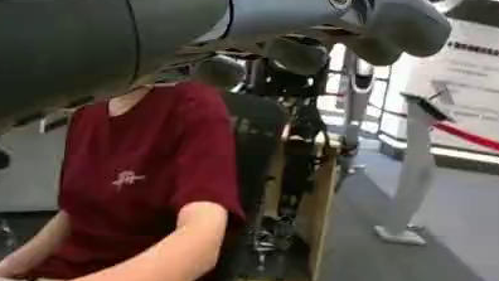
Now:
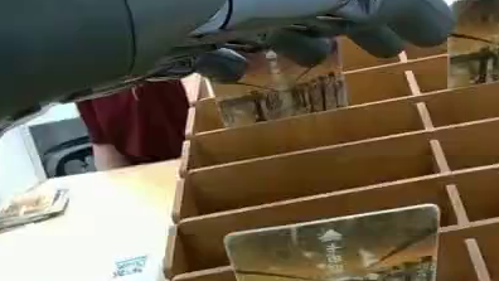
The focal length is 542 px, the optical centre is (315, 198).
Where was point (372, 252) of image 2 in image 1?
out of view
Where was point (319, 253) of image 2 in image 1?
out of view
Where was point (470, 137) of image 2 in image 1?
out of view
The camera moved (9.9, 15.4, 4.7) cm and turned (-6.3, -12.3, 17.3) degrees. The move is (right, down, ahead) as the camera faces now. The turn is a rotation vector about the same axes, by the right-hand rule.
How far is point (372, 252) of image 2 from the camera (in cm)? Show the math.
In image 1: out of view, so can't triangulate
Depth ≈ 13.7 cm
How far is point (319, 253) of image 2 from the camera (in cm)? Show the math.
In image 1: out of view, so can't triangulate
Depth ≈ 13.5 cm
